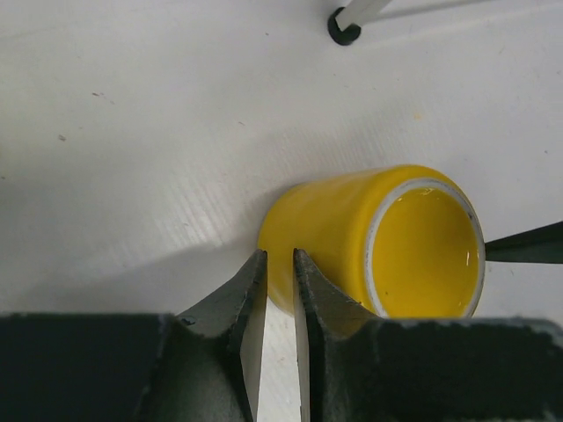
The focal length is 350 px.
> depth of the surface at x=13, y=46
0.156 m
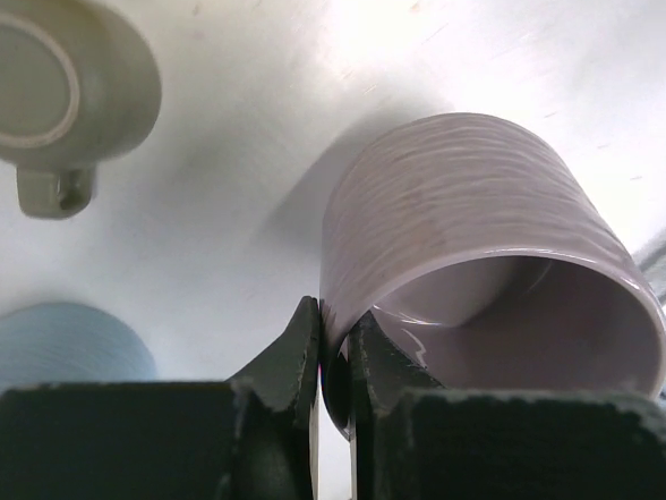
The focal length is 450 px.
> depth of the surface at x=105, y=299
0.226 m
